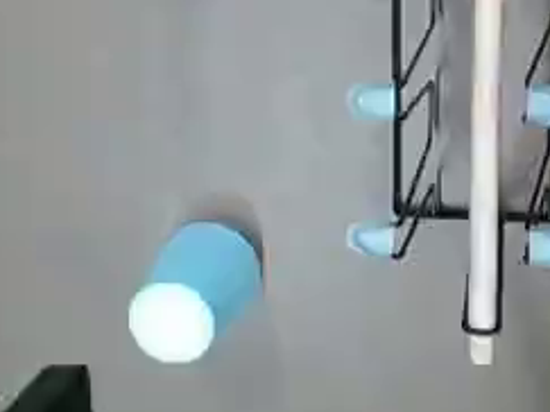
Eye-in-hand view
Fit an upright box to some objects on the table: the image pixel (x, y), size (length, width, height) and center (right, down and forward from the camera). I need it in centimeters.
- blue cup: [207, 275], [6.6, 6.6, 8.6], [-4.9, 4.8, 61.0] cm

